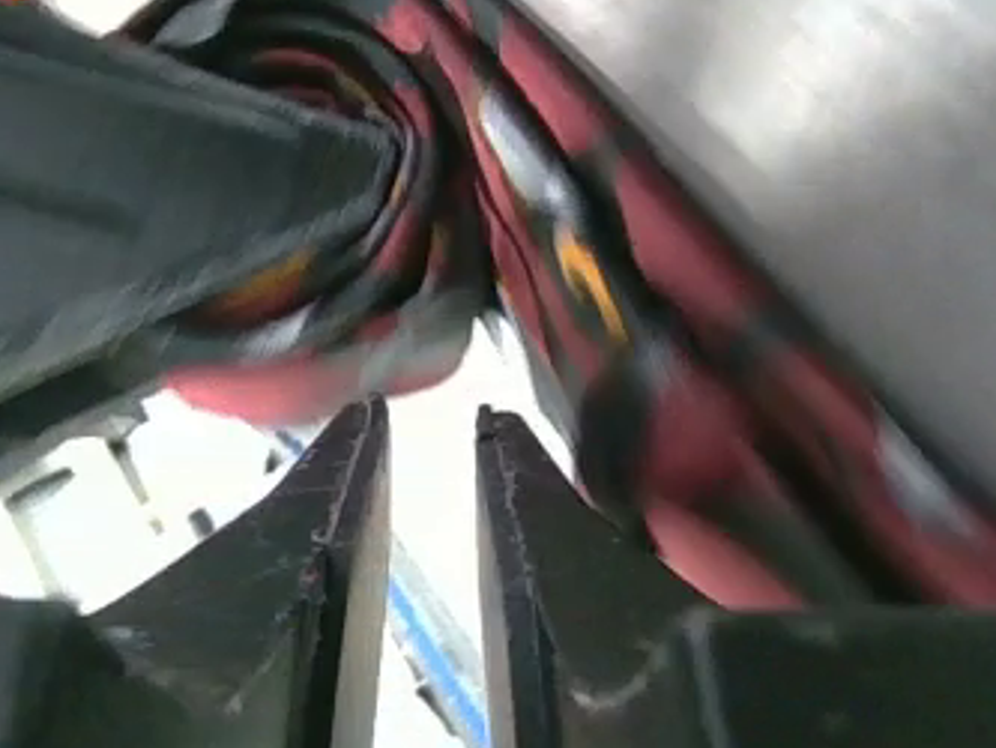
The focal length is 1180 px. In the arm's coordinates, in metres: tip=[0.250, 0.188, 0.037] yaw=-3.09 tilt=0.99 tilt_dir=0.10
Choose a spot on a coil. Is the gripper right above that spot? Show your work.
Coil: at (438, 175)
Going straight down, the gripper lands at: (535, 371)
Error right in the image ≈ -0.024 m
Error up in the image ≈ 0.015 m
Image right, in the arm's axes = (cos(yaw), sin(yaw)) = (cos(-3.09), sin(-3.09)) = (-0.999, -0.052)
Image up, in the arm's axes = (-sin(yaw), cos(yaw)) = (0.052, -0.999)
Move = error right × image right + error up × image up = -0.024 × (-0.999, -0.052) + 0.015 × (0.052, -0.999) = (0.025, -0.014) m
Target = tip + move = (0.250, 0.188) + (0.025, -0.014) = (0.275, 0.174) m
Length of the move = √(0.025² + (-0.014)²) = 0.029 m
Lined up (within 0.02 m)? 0.029 ≥ 0.02, so no
